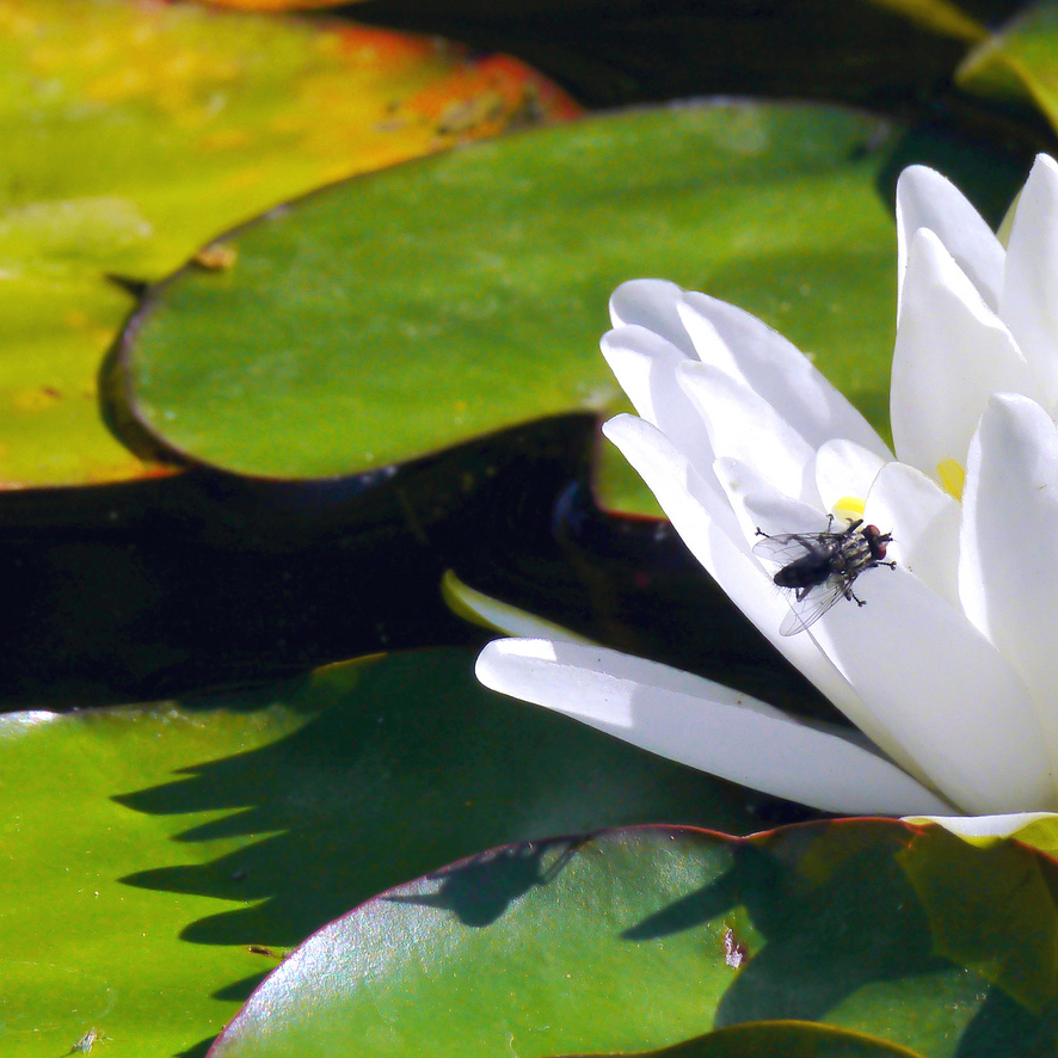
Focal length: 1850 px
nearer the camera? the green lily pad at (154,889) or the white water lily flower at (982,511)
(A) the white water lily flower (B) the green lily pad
A
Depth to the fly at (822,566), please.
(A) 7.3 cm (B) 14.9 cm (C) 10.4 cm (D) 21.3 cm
B
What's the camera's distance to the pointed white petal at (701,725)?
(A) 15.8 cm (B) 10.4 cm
A
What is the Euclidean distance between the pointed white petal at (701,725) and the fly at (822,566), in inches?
0.7 in.
